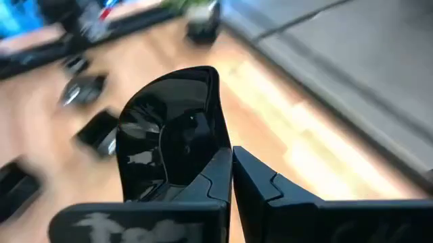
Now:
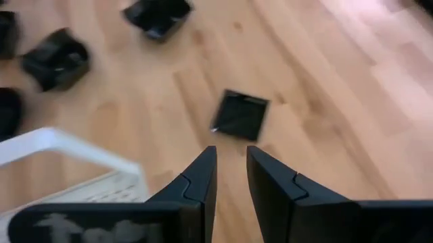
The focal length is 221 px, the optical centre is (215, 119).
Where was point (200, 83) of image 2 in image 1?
hidden
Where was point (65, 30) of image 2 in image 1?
[17, 160]
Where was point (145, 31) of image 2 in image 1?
[95, 149]
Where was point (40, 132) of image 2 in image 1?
out of view
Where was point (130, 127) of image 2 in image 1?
out of view
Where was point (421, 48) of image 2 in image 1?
[316, 133]
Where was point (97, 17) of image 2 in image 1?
[50, 138]
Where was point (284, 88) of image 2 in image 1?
hidden
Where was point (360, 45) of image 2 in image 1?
[273, 136]
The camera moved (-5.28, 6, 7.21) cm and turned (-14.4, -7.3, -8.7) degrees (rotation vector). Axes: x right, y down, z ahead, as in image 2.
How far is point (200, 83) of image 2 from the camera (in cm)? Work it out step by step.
Match in image 1: hidden, so can't triangulate
Depth ≈ 32.3 cm
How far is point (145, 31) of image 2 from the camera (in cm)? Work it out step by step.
Match in image 1: (95, 149)
Lens distortion: small
With the camera's turn undone = (95, 149) rotated by (14.4, 7.3, 8.7) degrees = (130, 78)
Disparity in y = 78 − 31 = 47 px
Pixels from centre = 78 − 119 = -41 px
Depth = (focal length × move down − pixels from centre × move ahead) ÷ disparity = (221 × 6 − (-41) × 7.21) ÷ 47 = (1326 − (-295.61)) ÷ 47 = 1621.61 ÷ 47 = 34.5 cm
